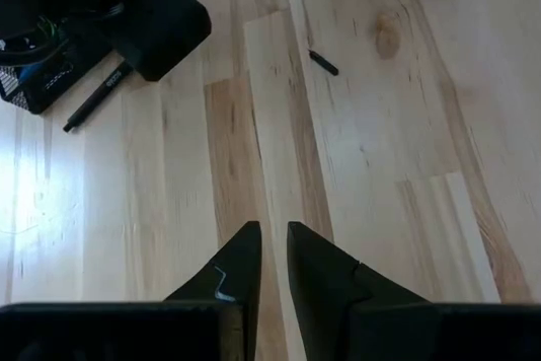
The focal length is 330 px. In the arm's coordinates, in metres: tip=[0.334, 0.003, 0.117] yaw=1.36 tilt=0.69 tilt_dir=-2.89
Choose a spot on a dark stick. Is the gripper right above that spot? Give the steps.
Dark stick: at (122, 71)
Going straight down, the gripper lands at: (329, 253)
Gap right in the image ~ -0.191 m
Gap up in the image ~ 0.181 m
Image right, in the arm's axes = (cos(yaw), sin(yaw)) = (cos(1.36), sin(1.36)) = (0.209, 0.978)
Image up, in the arm's axes = (-sin(yaw), cos(yaw)) = (-0.978, 0.209)
Move = gap right * image right + gap up * image up = -0.191 * (0.209, 0.978) + 0.181 * (-0.978, 0.209) = (-0.217, -0.149) m
New position = tip + move = (0.334, 0.003) + (-0.217, -0.149) = (0.117, -0.146) m
Length of the move = sqrt((-0.217)**2 + (-0.149)**2) = 0.263 m
Lined up (within 0.02 m)? 0.263 >= 0.02, so no
